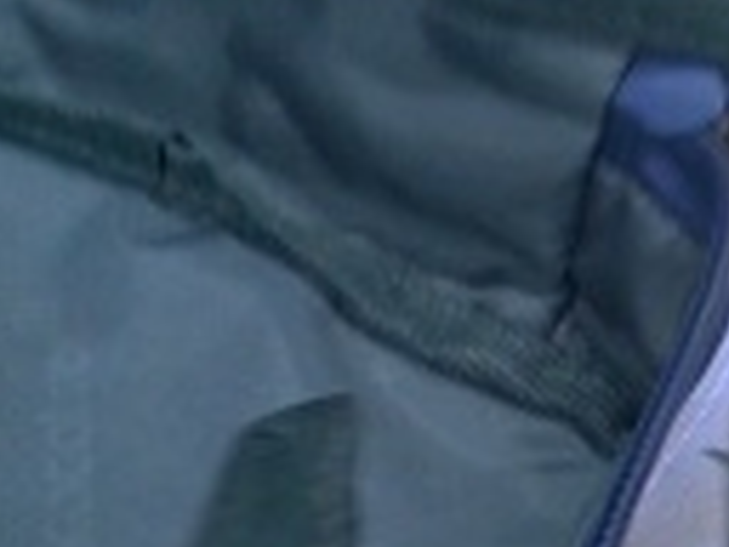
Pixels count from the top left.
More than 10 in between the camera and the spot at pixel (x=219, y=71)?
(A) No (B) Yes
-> (A)
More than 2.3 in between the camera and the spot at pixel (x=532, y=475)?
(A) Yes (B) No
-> (A)
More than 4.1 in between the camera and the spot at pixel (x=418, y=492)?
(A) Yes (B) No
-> (A)
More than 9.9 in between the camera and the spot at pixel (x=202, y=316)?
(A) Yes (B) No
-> (B)
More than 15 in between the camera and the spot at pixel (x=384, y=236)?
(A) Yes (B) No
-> (B)
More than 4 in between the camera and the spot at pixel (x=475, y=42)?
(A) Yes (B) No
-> (A)
